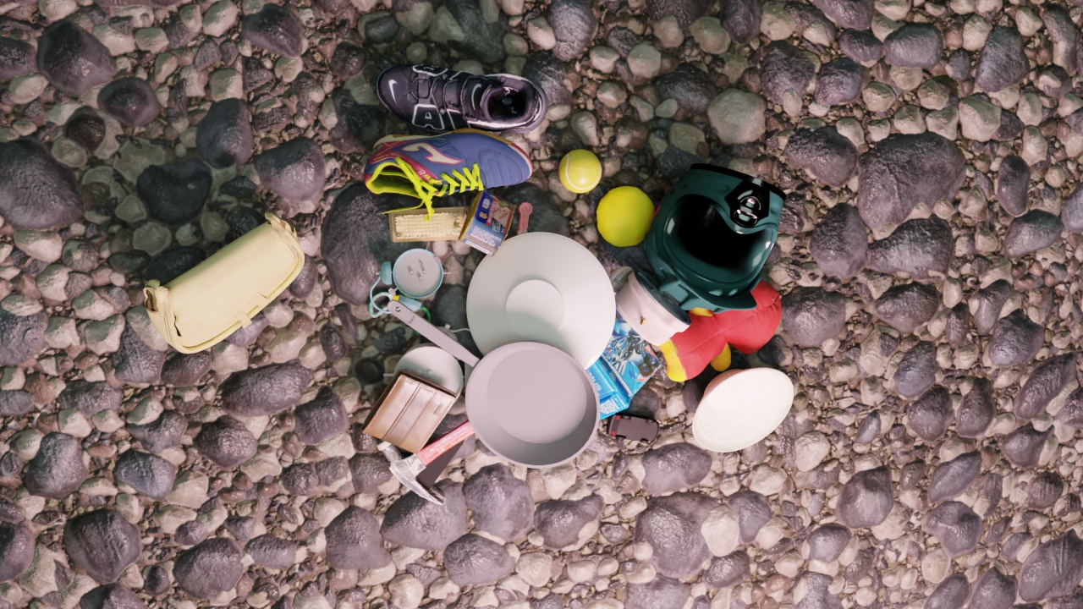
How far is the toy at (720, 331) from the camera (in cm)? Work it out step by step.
Endpoints: (664, 358), (781, 309)
Physical span ≈ 20.2 cm
Span in pixels = √((781 - 664)² + (358 - 309)²) = 127 px
Focal length ≈ 780 px
Distance from the camera = focal length · physical span / span in pixels = 780 · 20.2 / 127 = 124.1 cm
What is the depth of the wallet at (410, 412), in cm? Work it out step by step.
Endpoints: (428, 381), (392, 444)
Physical span ≈ 10.9 cm
Span in pixels = √((428 - 392)² + (444 - 381)²) = 73 px
Distance from the camera = focal length · physical span / span in pixels = 780 · 10.9 / 73 = 116.5 cm
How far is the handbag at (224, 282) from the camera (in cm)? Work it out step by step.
Endpoints: (155, 328), (300, 244)
Physical span ≈ 23.5 cm
Span in pixels = √((300 - 155)² + (328 - 244)²) = 168 px
Distance from the camera = focal length · physical span / span in pixels = 780 · 23.5 / 168 = 109.1 cm
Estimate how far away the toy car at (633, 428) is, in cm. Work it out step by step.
Endpoints: (608, 423), (658, 433)
Physical span ≈ 8.4 cm
Span in pixels = √((658 - 608)² + (433 - 423)²) = 51 px
Distance from the camera = focal length · physical span / span in pixels = 780 · 8.4 / 51 = 128.5 cm
